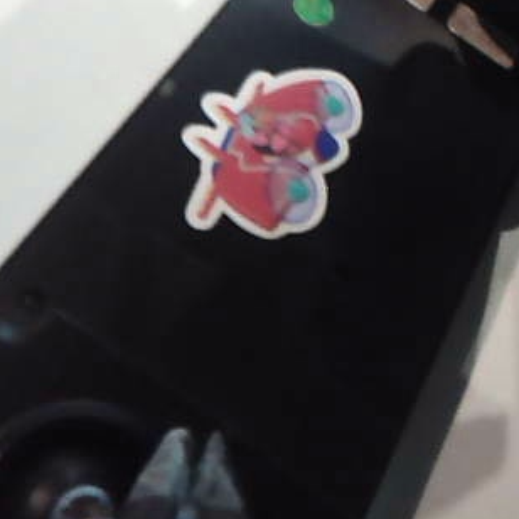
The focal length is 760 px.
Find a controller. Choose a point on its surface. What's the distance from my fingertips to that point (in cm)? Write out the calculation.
Where the fingertips would meet: pixel (193, 469), depth ~ 9.5 cm
Controller: pixel (248, 277), depth ~ 15.5 cm
Ahead = object depth - fingertip depth = 15.5 - 9.5 = 6.0 cm
Right of the fingertips ~ 0.5 cm
Down from the fingertips ~ -1.5 cm
Straight-line distance = sqrt(ahead**2 + right**2 + down**2) = sqrt(6.0**2 + 0.5**2 + (-1.5)**2) = 6.2 cm
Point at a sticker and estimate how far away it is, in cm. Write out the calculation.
Position in the image: (278, 135)
Edge pixels: (200, 157), (348, 151)
Size in pixels = sqrt((348 - 200)**2 + (157 - 151)**2) = 148 px
Actual size ~ 3.4 cm
Distance from the camera = focal length * actual size / size in pixels = 760 * 3.4 / 148 = 17.5 cm
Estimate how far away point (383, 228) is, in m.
0.169
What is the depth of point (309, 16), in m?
0.186
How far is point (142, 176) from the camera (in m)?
0.159
